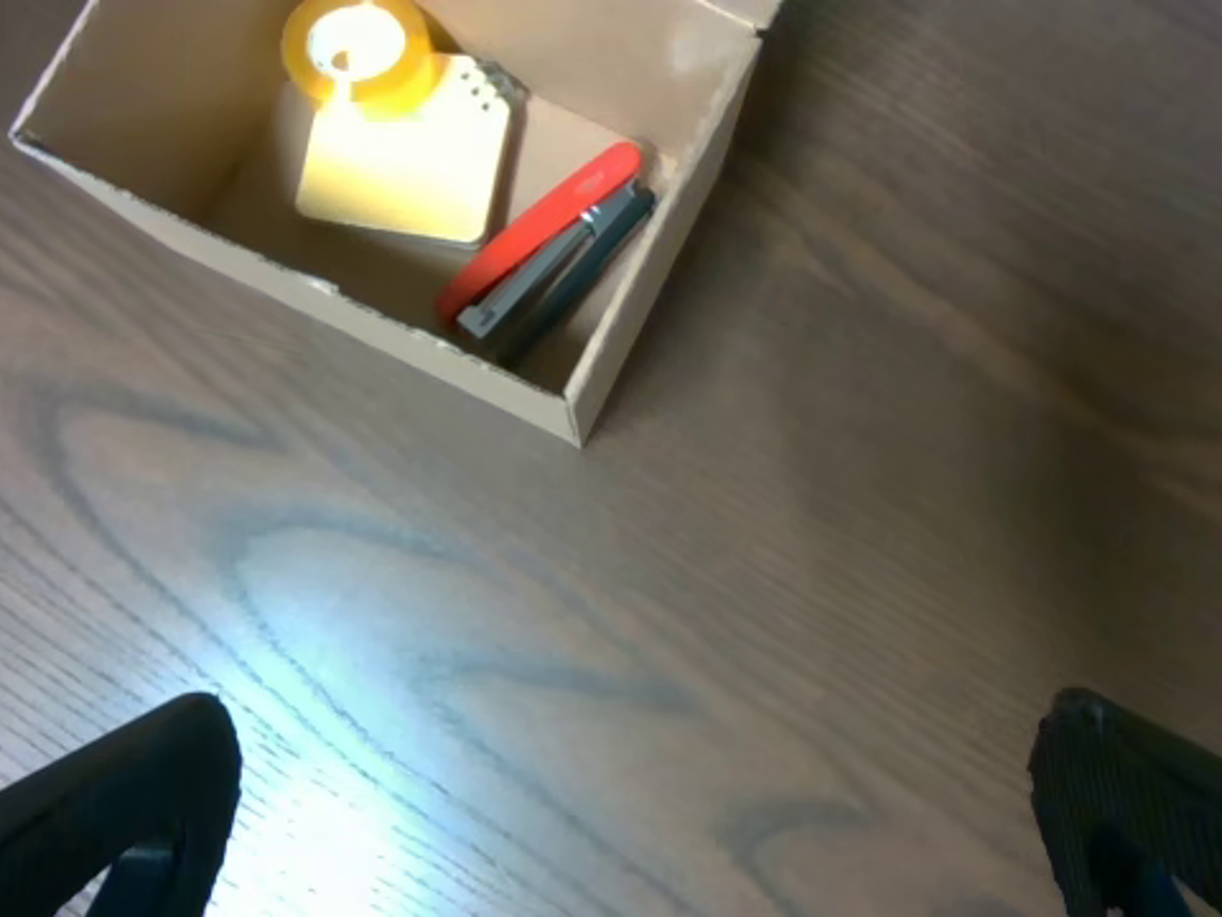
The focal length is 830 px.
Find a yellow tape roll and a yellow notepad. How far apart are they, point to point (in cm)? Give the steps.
Yellow tape roll: at (360, 54), depth ≈ 33.2 cm
Yellow notepad: at (398, 174), depth ≈ 33.6 cm
Gap in the image plane ≈ 4.9 cm
Depth gap = 33.6 − 33.2 = 0.4 cm
Distance = √(gap in the image plane² + depth gap²) = √(4.9² + 0.4²) = 4.9 cm
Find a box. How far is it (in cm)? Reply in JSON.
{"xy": [156, 115], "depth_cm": 29.3}
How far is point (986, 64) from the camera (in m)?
0.366
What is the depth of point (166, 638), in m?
0.326
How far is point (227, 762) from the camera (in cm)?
9.5
